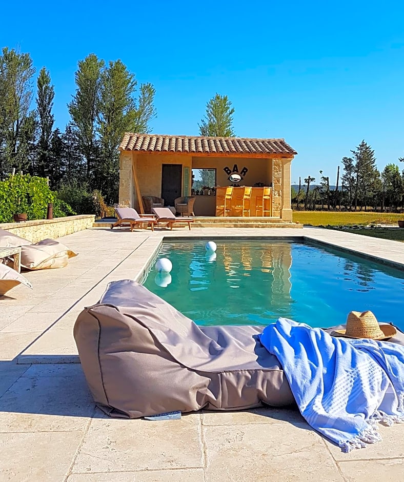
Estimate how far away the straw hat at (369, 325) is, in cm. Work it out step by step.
Edges: (335, 330), (395, 335)
Actual span ≈ 37.3 cm
Span in the image = √((395 - 335)² + (335 - 330)²) = 60 px
Focal length ≈ 450 px
Depth = focal length × actual span / span in the image = 450 × 37.3 / 60 = 279.8 cm
